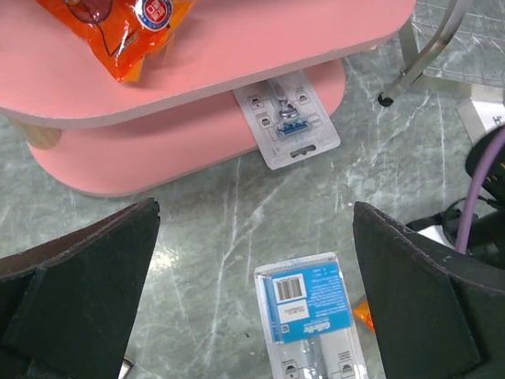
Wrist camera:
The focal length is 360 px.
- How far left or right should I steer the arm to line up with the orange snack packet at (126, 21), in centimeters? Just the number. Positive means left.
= +8.2
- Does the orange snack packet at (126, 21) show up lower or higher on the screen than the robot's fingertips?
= higher
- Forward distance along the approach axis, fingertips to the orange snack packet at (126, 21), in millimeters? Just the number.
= 121
